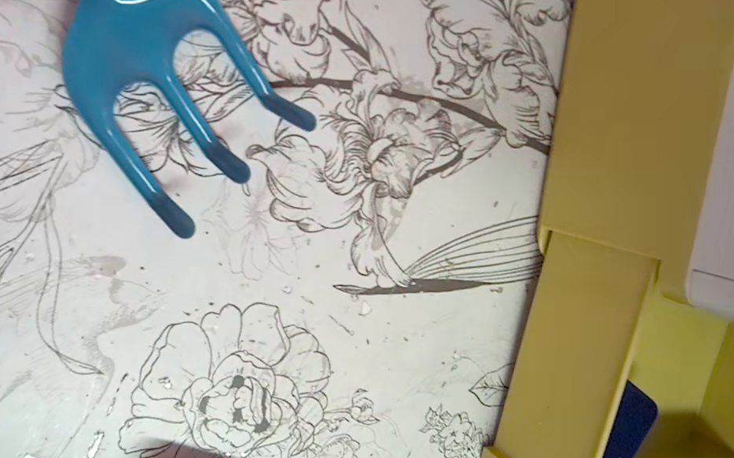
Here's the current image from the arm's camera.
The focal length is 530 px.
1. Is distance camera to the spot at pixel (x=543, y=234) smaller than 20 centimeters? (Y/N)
N
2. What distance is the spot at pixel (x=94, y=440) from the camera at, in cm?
That's 22.3 centimeters.
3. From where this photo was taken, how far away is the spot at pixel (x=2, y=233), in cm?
It's 18.1 centimeters away.
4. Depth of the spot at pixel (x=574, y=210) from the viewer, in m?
The depth is 0.329 meters.
